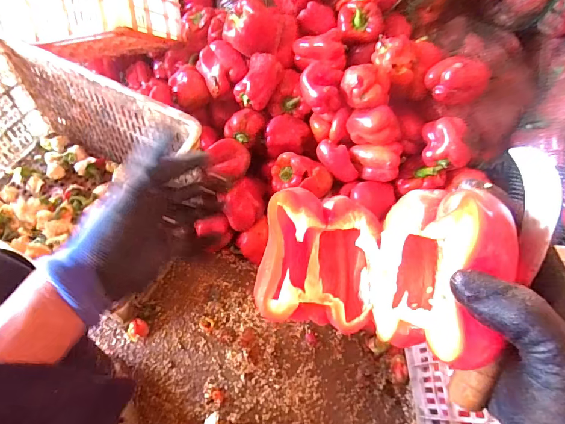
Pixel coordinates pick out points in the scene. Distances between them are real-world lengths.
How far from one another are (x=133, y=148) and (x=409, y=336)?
690mm

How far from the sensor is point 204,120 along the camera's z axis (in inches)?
34.54

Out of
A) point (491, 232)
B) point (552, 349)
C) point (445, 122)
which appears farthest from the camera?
point (445, 122)

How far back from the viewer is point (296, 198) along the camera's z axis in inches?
11.50

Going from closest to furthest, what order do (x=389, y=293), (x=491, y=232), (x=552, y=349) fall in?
(x=552, y=349)
(x=491, y=232)
(x=389, y=293)

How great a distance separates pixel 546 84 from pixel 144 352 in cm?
106.4

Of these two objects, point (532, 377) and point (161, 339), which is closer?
point (532, 377)

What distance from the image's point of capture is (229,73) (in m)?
0.767

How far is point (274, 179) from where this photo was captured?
761 mm

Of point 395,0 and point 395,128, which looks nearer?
point 395,128

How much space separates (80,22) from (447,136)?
75.3 centimetres

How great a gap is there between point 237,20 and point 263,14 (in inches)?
2.16

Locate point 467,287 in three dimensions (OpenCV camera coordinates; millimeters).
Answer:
(100, 42, 212)

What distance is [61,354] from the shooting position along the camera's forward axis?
26.8 centimetres

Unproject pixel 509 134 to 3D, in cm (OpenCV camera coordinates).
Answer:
(47.8, -16.4, 82.9)

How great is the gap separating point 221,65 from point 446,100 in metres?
0.464

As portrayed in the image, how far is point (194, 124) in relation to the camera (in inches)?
25.11

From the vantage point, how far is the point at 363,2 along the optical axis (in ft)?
2.632

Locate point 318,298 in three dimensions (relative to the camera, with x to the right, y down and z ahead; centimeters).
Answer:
(2.7, 6.8, 29.0)

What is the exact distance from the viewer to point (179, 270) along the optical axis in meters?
0.793

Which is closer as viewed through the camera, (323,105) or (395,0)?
(323,105)

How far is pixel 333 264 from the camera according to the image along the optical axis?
0.326 meters

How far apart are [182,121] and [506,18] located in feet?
2.757
